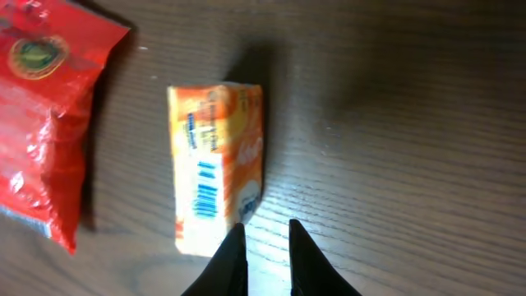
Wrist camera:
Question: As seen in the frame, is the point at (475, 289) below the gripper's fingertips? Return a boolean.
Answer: True.

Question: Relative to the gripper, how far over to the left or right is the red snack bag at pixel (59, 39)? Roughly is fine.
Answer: I need to move sideways to line up with the red snack bag, and the move is 11 centimeters left.

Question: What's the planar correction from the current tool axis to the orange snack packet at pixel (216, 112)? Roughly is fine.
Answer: Along its own axes, the gripper should go toward the orange snack packet by 2 centimeters left and 4 centimeters up.

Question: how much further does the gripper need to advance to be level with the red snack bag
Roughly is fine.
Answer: The approach-axis offset between the TCP and the red snack bag is 9 centimeters.

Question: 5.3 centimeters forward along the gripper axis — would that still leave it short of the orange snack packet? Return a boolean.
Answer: False

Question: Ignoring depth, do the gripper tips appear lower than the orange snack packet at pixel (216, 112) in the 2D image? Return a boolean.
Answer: True.

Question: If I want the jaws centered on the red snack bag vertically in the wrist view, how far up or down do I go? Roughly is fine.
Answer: Aligning the fingers with the red snack bag, as seen in the wrist camera, takes a vertical move of 6 centimeters up.

